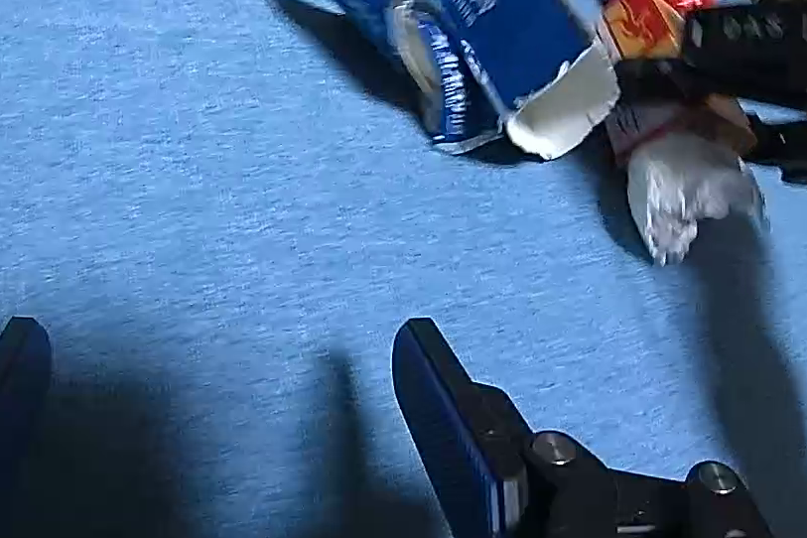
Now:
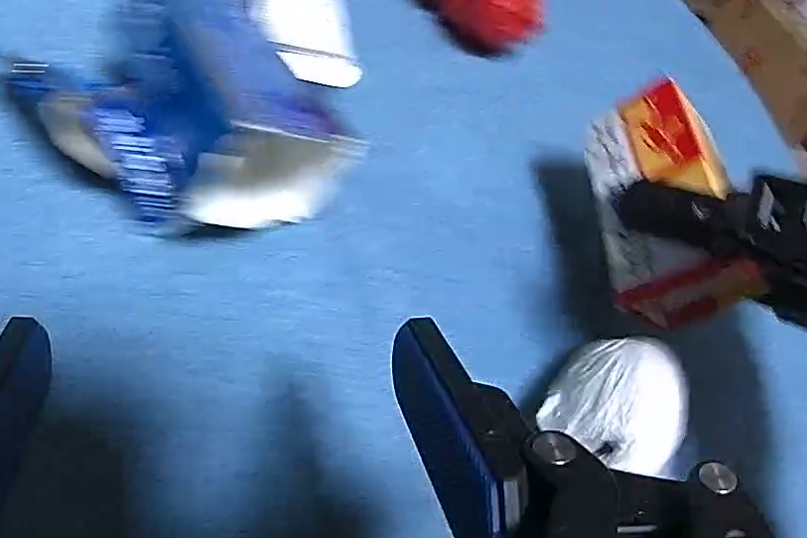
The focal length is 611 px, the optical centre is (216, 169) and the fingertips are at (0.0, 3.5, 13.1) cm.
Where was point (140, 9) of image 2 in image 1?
out of view
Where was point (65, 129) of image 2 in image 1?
[402, 32]
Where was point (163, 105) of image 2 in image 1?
[464, 28]
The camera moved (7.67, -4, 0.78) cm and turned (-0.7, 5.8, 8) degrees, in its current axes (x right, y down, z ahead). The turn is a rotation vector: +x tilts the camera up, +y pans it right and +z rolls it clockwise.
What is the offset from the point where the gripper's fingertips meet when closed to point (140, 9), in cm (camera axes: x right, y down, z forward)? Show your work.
Match in image 1: out of view, so can't triangulate
Depth by eye ≈ 19.1 cm
Right of the camera ≈ -2.5 cm
Down from the camera ≈ -5.2 cm
From the fingertips = (right, down, depth) - fingertips = (-2.5, -5.2, 19.1) - (0.0, 3.5, 13.1) = (-2.5, -8.7, 6.0) cm
Would closing now pinch that exact spot? no
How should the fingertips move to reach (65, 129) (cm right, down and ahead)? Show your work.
Match in image 1: (402, 32)
Lens distortion: small
Without the rotation = (402, 32) rotated by (0.7, -5.8, -8) degrees = (316, 8)
Shift in x = 316 - 65 = 251 px
Pixels from centre = 316 - 216 = 100 px
Depth = (focal length * move right - pixels from centre * move ahead) / shift = (611 * 7.67 - 100 * 0.78) / 251 = (4686.37 - 78) / 251 = 4608.37 / 251 = 18.4 cm
Right of the camera ≈ -4.7 cm
Down from the camera ≈ -1.2 cm
From the fingertips = (right, down, depth) - fingertips = (-4.7, -1.2, 18.4) - (0.0, 3.5, 13.1) = (-4.7, -4.7, 5.3) cm
Would closing now pinch that exact spot? no
